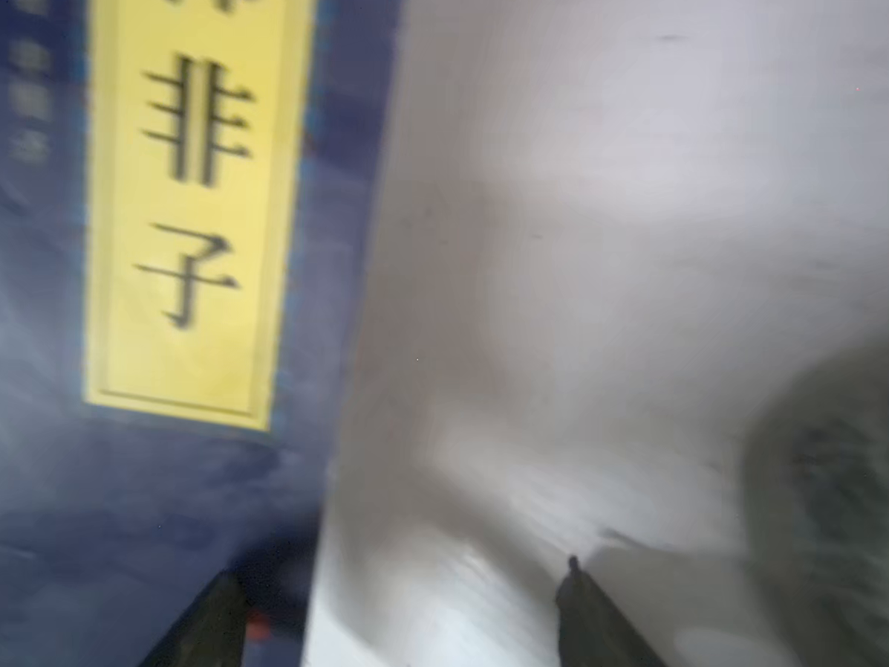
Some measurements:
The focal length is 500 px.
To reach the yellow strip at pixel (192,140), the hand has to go left.
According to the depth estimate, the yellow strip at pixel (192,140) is 7 cm from the camera.
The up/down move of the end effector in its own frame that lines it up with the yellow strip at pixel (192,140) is 8 cm up.
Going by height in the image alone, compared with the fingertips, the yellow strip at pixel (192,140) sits higher.
